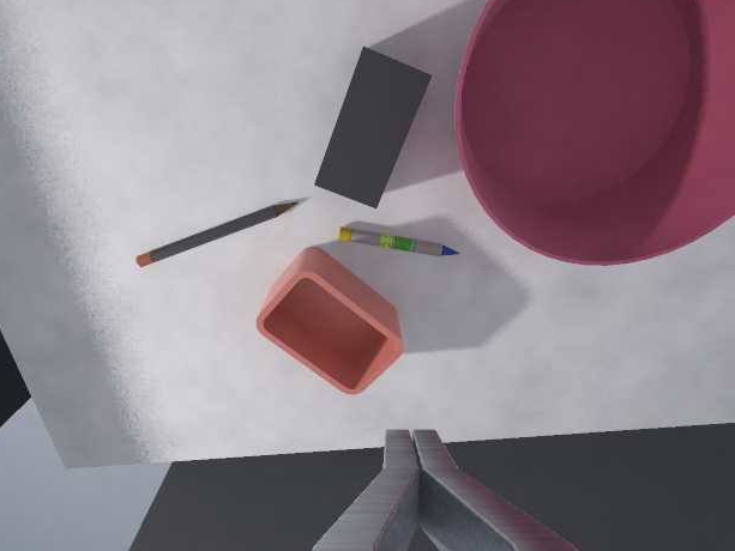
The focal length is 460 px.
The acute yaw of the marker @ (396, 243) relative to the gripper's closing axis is 9 deg.
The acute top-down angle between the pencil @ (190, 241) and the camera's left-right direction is 20 deg.
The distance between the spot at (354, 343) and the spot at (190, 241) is 16.8cm.
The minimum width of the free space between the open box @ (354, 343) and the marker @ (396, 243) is 1.8cm.
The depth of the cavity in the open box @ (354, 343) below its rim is 4.9cm.
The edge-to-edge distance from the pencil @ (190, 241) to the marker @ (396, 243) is 3.9cm.
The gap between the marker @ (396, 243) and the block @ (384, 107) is 2.9cm.
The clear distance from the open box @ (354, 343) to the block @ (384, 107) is 5.8cm.
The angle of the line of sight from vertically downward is 23 deg.
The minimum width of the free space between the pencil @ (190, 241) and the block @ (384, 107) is 2.7cm.
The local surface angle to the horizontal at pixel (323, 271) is 89 deg.
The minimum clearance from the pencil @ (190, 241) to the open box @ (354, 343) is 3.5cm.
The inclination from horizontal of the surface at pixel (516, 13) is 0 deg.
